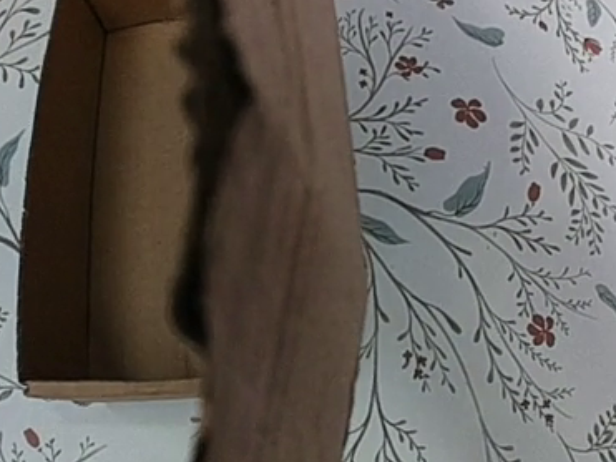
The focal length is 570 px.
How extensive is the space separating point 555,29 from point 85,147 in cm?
24.4

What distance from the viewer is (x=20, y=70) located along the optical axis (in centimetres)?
25.1

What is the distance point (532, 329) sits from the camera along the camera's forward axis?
0.225 metres

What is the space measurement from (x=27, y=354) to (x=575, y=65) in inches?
11.18

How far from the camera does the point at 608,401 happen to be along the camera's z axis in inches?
8.52

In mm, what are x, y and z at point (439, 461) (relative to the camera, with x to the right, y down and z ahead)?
(52, 91, 208)

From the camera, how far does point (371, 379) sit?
21.7 centimetres

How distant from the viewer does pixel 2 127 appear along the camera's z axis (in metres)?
0.241

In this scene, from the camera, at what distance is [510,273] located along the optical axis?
23.2cm

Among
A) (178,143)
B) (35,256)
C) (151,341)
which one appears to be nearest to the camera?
(35,256)

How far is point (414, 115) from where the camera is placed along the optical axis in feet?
0.827

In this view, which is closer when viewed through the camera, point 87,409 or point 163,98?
point 87,409

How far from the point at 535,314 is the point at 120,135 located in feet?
0.635

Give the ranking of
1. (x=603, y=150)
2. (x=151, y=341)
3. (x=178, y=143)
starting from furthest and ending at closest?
1. (x=603, y=150)
2. (x=178, y=143)
3. (x=151, y=341)

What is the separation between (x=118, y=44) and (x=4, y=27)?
3.06 inches

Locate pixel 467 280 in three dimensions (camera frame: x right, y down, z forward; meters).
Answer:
(0.067, 0.020, 0.230)

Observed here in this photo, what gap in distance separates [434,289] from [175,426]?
0.384ft

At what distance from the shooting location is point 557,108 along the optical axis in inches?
10.16

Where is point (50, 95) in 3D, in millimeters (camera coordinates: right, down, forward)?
(-100, -52, 200)

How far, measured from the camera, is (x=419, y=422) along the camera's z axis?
0.212 m

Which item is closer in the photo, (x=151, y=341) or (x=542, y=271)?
(x=151, y=341)

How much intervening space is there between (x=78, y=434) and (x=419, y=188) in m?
0.175
